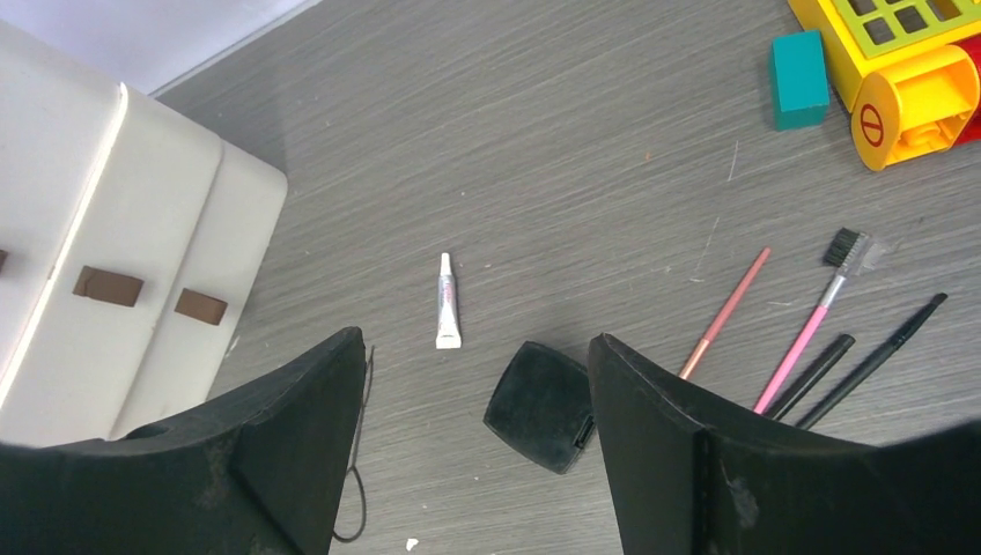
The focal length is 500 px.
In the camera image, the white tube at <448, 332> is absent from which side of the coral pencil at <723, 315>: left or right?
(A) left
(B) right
(B)
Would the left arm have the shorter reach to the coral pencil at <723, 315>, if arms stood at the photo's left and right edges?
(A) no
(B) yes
(A)
